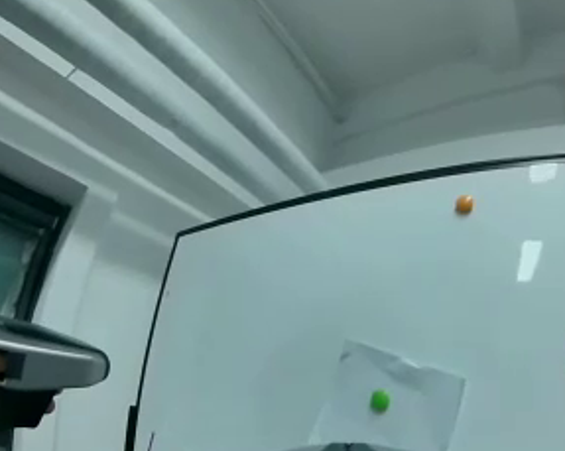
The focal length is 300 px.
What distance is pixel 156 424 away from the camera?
0.677m

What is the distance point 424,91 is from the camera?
5.942ft

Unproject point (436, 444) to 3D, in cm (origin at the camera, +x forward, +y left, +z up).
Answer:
(29.4, -20.0, -29.3)

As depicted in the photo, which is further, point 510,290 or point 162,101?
point 162,101

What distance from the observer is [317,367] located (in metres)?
0.470

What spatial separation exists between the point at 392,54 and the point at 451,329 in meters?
2.037

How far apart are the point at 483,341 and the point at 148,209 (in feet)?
3.746

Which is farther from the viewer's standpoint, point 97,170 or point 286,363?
point 97,170

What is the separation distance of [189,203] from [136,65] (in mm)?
573

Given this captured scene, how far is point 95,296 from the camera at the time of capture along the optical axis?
92.4 cm

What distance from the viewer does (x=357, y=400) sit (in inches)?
15.62

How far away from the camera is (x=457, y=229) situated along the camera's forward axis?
434mm

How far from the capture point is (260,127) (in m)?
0.953

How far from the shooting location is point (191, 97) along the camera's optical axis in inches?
37.41

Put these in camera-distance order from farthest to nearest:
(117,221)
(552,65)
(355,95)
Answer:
(355,95), (552,65), (117,221)

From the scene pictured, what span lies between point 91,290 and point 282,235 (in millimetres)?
698

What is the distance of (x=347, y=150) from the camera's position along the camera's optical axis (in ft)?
6.402

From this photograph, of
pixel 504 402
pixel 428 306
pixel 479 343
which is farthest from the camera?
pixel 428 306

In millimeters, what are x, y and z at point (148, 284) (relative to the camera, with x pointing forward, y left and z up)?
(1069, 497, -200)

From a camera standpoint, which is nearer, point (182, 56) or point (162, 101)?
point (182, 56)

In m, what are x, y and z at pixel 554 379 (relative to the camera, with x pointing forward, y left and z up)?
(0.242, -0.341, -0.182)

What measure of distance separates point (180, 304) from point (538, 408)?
85.4 cm

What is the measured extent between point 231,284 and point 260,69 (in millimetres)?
1383
